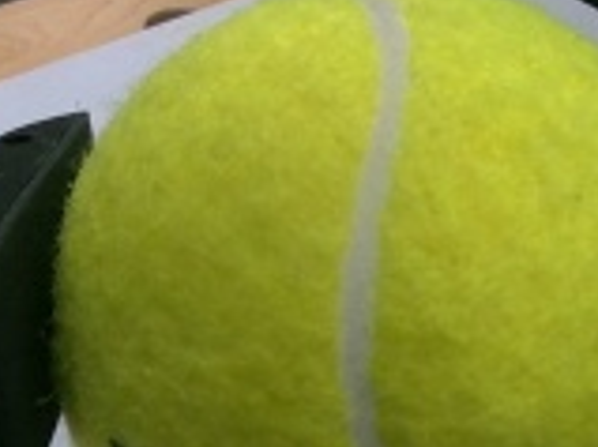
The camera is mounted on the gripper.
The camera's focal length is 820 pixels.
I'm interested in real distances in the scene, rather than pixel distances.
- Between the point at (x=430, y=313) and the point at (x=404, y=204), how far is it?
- approximately 9 millimeters
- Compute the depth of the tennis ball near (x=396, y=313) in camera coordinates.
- approximately 63 millimeters
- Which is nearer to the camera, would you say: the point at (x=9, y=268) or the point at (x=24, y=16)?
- the point at (x=9, y=268)
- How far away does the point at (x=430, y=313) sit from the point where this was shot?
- approximately 63 millimeters
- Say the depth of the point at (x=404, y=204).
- approximately 64 millimeters
